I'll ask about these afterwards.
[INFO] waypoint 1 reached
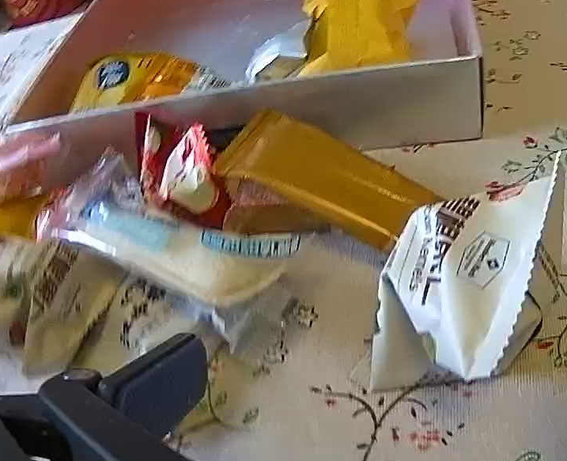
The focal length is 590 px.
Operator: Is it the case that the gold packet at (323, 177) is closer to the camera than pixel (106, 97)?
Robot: yes
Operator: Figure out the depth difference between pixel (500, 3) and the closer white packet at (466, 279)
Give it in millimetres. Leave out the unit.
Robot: 180
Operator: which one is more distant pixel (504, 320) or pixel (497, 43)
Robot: pixel (497, 43)
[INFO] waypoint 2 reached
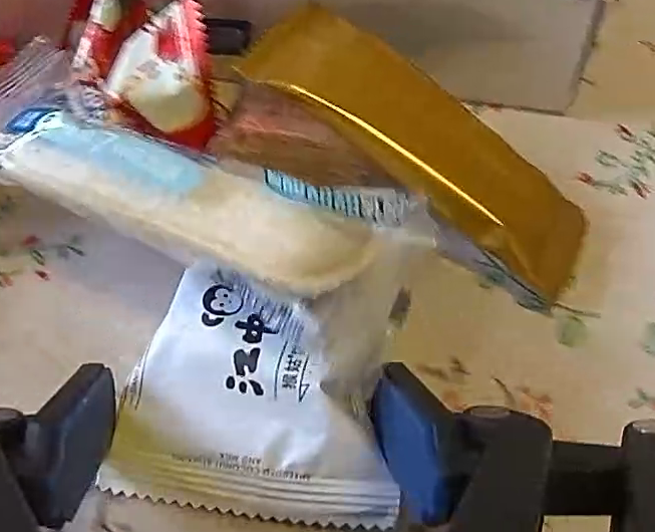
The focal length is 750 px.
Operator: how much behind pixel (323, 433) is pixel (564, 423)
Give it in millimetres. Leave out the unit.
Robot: 39
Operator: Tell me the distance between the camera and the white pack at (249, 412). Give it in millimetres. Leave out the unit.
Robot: 133
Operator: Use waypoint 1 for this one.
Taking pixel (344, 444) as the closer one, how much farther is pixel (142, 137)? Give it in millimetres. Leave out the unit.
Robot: 86
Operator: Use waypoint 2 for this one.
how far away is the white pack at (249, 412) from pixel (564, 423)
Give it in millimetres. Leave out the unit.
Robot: 80
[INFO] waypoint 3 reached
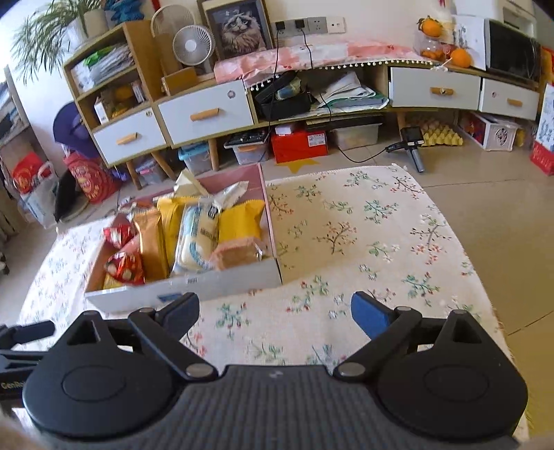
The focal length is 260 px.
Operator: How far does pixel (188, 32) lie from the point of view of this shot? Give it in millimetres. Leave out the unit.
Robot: 741
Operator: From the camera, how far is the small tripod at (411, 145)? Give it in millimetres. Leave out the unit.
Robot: 830
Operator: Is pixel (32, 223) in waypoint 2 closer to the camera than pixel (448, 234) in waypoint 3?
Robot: yes
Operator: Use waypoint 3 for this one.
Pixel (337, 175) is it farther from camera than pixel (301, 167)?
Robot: no
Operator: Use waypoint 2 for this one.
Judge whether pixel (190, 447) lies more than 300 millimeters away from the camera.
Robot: no
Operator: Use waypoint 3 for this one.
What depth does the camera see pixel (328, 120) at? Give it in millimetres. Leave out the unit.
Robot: 931
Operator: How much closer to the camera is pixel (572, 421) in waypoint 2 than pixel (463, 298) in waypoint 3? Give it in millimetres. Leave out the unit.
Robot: 40
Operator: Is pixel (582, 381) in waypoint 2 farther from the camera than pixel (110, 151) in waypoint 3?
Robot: no
